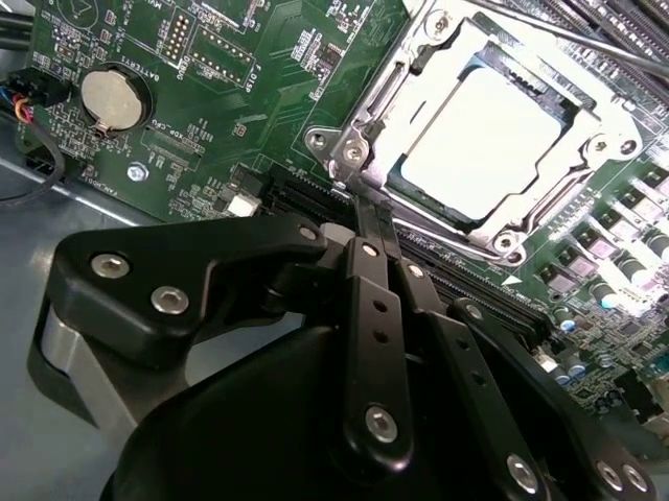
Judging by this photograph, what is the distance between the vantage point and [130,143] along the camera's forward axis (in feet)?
0.495

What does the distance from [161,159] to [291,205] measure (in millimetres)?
51

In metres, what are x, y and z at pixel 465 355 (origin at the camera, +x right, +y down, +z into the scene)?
(0.029, 0.023, 0.089)

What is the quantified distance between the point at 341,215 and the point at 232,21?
7.5 centimetres

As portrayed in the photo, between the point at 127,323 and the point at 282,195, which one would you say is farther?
the point at 282,195

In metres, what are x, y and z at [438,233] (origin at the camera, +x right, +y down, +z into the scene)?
(0.042, -0.006, 0.164)

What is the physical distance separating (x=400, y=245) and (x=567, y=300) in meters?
0.083

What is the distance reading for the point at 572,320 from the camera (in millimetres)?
180

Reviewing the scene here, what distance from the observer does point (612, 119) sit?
13.8cm

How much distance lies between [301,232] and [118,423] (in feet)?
0.205

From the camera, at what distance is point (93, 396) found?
0.221 feet

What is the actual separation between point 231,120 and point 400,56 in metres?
0.061

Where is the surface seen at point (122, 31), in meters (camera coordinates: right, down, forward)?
(-0.067, -0.069, 0.130)

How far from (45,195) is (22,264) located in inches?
1.32

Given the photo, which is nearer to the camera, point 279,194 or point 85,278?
point 85,278

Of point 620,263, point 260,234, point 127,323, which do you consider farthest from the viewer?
point 620,263

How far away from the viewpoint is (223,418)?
0.062 meters

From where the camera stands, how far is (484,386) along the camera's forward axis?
0.081 meters

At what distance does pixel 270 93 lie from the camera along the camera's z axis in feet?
0.457

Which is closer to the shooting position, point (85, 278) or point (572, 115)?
point (85, 278)

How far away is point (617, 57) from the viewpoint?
12.8 centimetres

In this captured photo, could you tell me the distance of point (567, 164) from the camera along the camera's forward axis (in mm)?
143

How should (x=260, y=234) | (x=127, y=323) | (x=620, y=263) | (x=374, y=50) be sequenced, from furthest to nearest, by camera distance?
(x=620, y=263) > (x=374, y=50) > (x=260, y=234) > (x=127, y=323)
